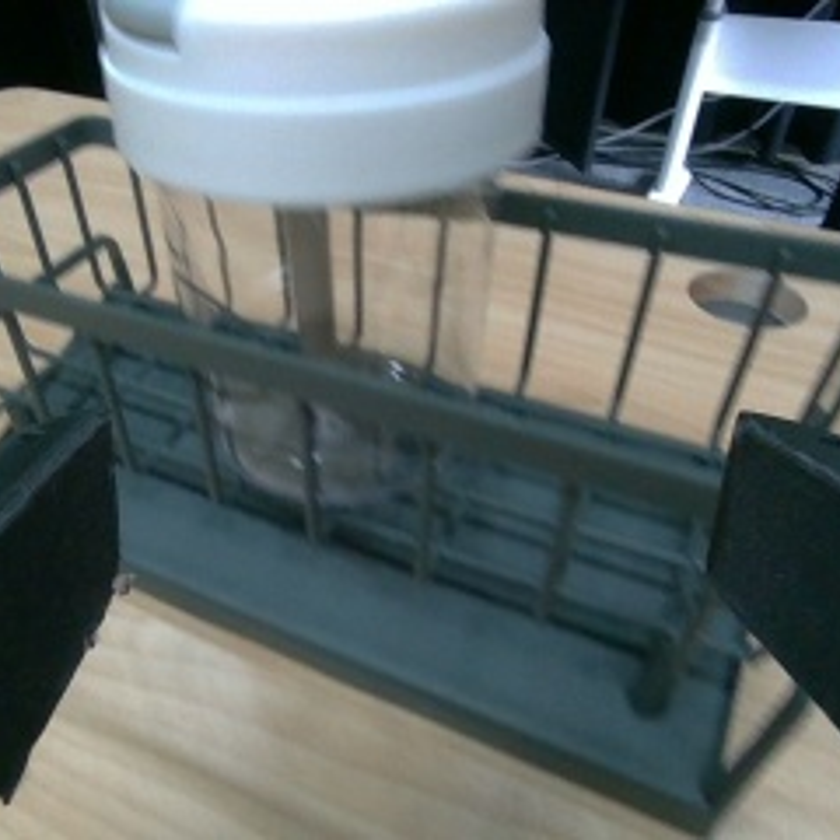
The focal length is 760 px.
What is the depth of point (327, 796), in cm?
18.2
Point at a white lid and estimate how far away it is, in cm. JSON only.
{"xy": [299, 103], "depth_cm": 11.4}
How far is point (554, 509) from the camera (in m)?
0.206
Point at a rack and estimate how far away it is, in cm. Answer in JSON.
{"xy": [502, 596], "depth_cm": 19.5}
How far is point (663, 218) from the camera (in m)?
0.181
